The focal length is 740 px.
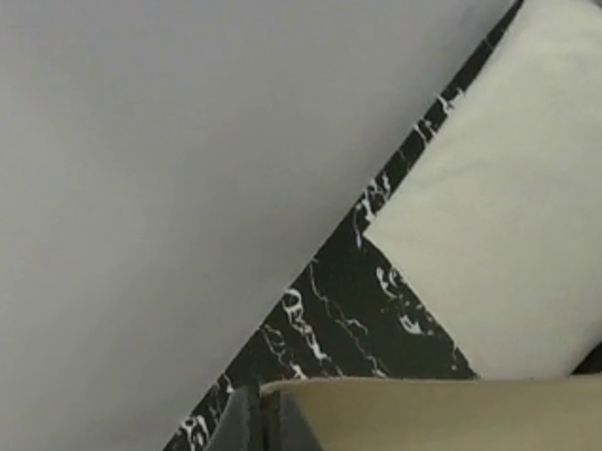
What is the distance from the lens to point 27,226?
56.3cm

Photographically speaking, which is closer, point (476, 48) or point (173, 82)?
point (173, 82)

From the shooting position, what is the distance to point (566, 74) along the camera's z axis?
0.570 m

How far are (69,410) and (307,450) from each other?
0.709 m

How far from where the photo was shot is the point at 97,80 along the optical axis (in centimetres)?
50.8

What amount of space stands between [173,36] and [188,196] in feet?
0.488

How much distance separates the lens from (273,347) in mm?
783

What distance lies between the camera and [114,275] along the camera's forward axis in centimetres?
64.4

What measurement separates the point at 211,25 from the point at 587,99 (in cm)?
27.4

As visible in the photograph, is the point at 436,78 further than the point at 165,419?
No

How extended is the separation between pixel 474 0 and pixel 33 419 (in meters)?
0.569

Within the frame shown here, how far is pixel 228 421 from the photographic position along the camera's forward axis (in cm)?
11.7

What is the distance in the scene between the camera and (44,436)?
76.1cm

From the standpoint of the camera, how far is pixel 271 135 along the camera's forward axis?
0.620m

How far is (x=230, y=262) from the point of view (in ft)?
2.317

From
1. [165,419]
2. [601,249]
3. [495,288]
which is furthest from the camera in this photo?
[165,419]

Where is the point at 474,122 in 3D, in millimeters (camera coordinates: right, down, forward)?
(140, -83, 621)

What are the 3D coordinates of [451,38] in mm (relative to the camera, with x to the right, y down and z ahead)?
(125, -154, 643)

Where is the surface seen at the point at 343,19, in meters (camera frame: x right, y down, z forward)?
(0.031, -0.152, 0.574)

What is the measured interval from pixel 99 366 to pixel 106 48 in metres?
0.349

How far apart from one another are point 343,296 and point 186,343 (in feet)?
0.576

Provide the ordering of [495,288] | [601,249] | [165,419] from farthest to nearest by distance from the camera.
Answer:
1. [165,419]
2. [495,288]
3. [601,249]
